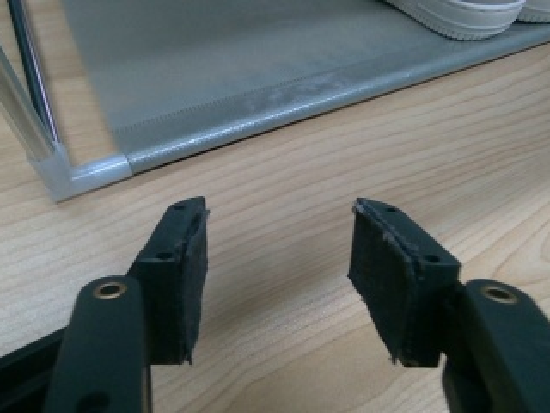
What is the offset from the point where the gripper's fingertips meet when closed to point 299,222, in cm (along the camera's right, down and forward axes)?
(1.0, 0.0, 5.1)

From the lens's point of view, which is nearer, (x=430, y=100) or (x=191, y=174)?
(x=191, y=174)

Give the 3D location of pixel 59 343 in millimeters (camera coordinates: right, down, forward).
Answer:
(-38, 24, 63)

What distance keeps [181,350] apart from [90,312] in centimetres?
2.3

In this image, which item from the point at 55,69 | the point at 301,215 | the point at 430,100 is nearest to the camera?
the point at 301,215

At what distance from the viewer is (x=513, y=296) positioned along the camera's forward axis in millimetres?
70

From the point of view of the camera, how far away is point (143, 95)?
192mm

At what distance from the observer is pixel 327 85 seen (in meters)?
0.211

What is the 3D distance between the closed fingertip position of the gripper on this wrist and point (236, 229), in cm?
4.8

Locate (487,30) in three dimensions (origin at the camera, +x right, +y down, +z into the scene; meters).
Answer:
(0.132, -0.111, 0.244)

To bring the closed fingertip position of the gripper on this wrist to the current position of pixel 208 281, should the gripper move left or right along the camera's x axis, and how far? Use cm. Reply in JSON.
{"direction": "left", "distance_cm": 2.6}

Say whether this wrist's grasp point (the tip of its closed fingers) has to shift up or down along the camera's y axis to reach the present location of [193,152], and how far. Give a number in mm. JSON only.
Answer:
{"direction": "up", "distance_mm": 33}

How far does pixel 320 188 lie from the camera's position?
17.7cm

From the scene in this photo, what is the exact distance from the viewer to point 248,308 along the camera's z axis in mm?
141

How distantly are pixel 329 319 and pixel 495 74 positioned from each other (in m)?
0.198

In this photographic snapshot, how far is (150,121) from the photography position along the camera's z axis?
0.599 ft

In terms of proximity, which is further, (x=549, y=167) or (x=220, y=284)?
(x=549, y=167)

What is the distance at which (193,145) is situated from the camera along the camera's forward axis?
174 mm

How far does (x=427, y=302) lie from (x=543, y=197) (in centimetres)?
15.6

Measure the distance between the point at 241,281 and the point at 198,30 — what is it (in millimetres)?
164

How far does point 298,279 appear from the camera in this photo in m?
0.151

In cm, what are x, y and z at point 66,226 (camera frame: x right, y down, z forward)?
(-8.7, 0.8, 14.8)

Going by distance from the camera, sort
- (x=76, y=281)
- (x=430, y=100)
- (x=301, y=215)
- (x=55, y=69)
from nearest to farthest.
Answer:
(x=76, y=281) < (x=301, y=215) < (x=55, y=69) < (x=430, y=100)

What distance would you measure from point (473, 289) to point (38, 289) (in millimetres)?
141

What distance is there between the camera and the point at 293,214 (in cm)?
16.7

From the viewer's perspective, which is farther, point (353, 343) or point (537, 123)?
point (537, 123)
